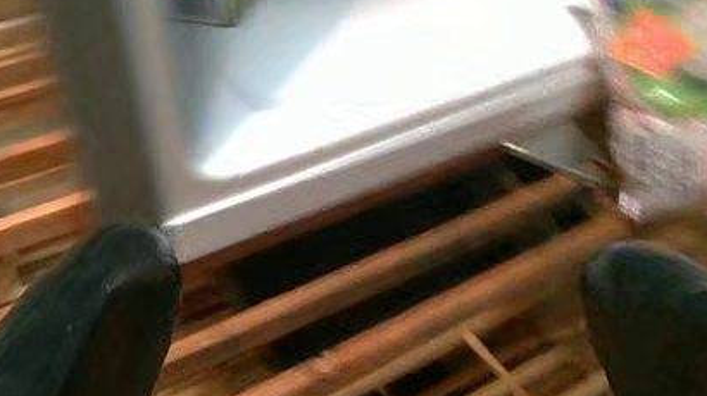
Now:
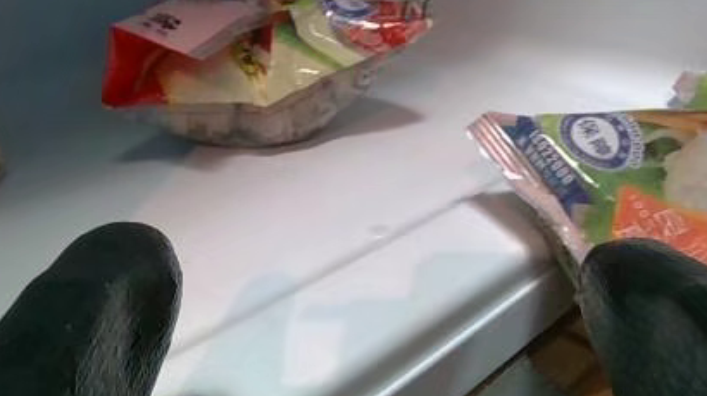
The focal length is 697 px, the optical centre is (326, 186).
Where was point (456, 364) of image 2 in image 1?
[525, 105]
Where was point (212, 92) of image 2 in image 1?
out of view
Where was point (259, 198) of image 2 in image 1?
[429, 1]
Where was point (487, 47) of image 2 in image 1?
out of view
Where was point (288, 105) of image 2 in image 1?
out of view
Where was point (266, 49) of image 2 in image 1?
out of view
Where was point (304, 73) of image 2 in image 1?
out of view
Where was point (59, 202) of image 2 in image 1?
out of view
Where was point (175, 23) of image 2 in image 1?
out of view
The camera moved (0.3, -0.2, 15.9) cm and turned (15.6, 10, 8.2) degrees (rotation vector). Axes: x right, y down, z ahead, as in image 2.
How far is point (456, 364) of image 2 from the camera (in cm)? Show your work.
Same point in image 1: (525, 105)
Lens distortion: small
Without the rotation = (525, 105) rotated by (-15.6, -10, -8.2) degrees = (399, 277)
Parallax in y = 277 - 364 = -87 px
Pixels from centre = 277 - 186 = 91 px
Depth = (focal length * move down - pixels from centre * move ahead) / parallax = (697 * (-0.2) - 91 * 15.9) / (-87) = (-139.4 - 1446.9) / (-87) = -1586.3 / (-87) = 18.2 cm
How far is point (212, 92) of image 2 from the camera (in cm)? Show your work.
Same point in image 1: out of view, so can't triangulate
Estimated depth ~ 22.4 cm
